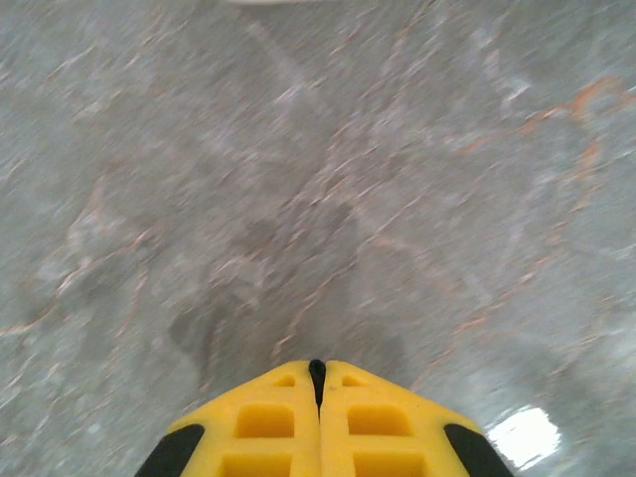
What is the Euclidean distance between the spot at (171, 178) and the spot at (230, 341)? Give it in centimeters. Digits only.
4.6

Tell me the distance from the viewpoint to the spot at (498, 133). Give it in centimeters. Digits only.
10.8

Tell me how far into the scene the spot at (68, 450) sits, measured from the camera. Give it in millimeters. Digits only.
100

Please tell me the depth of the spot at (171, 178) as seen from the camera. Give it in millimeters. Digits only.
103

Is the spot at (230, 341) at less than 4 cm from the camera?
Nope

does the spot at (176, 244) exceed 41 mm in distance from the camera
Yep

